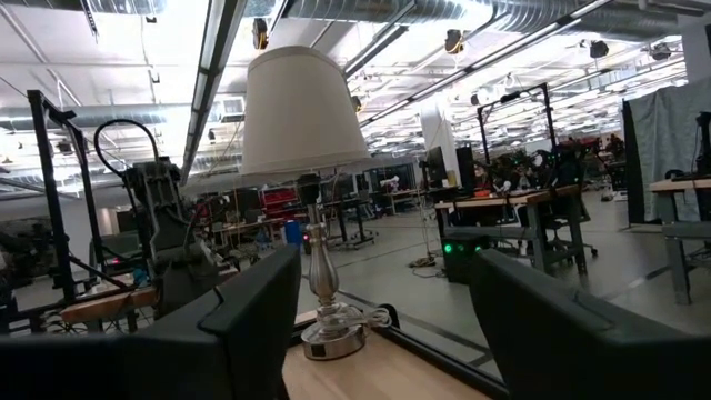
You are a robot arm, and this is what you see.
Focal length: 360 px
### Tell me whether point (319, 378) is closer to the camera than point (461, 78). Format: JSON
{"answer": true}

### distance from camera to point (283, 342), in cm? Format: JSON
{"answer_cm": 9.0}

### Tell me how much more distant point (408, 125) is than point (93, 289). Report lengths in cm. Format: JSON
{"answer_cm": 397.0}

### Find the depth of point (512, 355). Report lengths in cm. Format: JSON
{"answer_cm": 8.2}

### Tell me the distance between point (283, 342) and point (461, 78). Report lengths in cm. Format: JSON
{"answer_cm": 580.7}

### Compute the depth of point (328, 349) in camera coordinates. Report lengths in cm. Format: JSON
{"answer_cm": 66.3}

